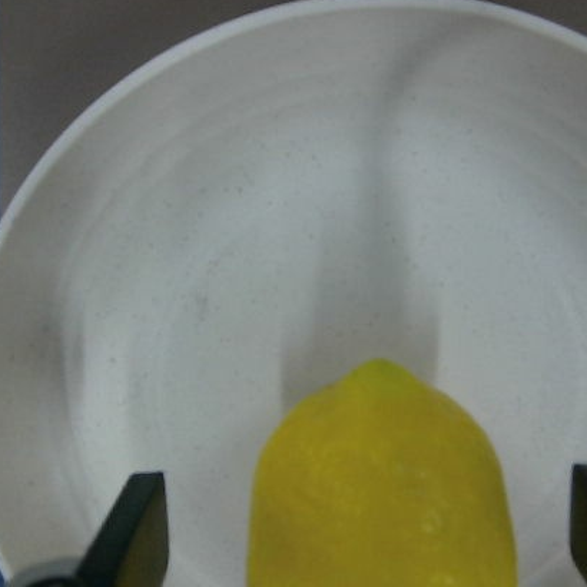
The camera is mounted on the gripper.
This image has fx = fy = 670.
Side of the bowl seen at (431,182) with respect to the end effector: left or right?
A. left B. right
B. right

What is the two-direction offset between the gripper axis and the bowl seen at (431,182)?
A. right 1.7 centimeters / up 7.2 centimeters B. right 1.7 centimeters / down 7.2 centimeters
A. right 1.7 centimeters / up 7.2 centimeters

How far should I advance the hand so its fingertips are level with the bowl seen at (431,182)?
1.4 centimeters

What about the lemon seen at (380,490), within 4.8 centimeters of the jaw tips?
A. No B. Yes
B. Yes

